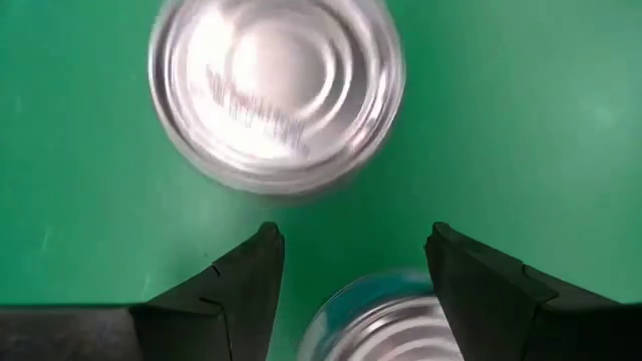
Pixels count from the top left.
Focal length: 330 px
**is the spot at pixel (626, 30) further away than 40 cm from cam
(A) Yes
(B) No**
B

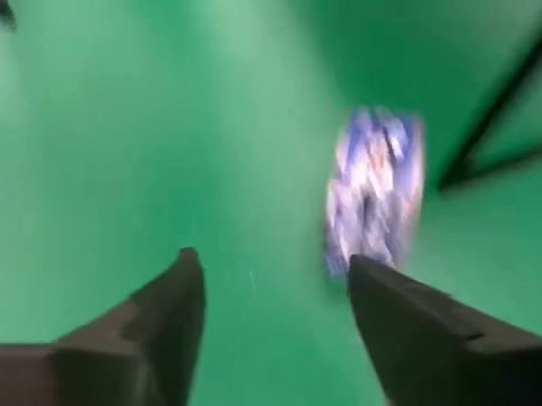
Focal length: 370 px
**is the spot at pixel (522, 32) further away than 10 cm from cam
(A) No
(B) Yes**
B

